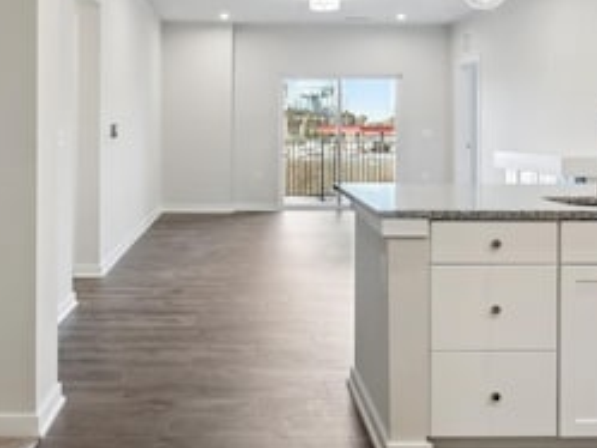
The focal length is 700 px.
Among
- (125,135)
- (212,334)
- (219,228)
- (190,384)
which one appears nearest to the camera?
(190,384)

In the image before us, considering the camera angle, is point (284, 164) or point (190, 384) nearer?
point (190, 384)

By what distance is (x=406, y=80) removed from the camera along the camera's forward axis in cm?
1020

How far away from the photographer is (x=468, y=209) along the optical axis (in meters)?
2.61

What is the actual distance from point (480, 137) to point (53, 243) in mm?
7316

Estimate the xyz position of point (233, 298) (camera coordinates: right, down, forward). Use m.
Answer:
(-0.47, 0.50, 5.03)

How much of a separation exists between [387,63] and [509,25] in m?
2.27

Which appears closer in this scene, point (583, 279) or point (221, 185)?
point (583, 279)

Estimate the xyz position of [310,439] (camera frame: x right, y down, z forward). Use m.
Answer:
(0.03, 0.81, 2.87)

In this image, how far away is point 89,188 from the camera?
18.0ft

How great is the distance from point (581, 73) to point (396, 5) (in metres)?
2.63

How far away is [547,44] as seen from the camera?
727cm

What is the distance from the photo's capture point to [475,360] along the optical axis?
2.68m

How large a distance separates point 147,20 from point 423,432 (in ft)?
21.6

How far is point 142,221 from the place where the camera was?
7.95m

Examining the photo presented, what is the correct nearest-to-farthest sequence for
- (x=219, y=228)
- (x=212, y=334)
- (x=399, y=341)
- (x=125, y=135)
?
1. (x=399, y=341)
2. (x=212, y=334)
3. (x=125, y=135)
4. (x=219, y=228)

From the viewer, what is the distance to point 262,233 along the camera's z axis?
7997 millimetres

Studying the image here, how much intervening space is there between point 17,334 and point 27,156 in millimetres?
693

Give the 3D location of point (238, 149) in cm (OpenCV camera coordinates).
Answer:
(-87, -108, 989)

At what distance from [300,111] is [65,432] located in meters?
7.78

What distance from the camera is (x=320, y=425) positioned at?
3000 mm

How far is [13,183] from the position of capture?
2666 mm

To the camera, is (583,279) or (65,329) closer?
(583,279)
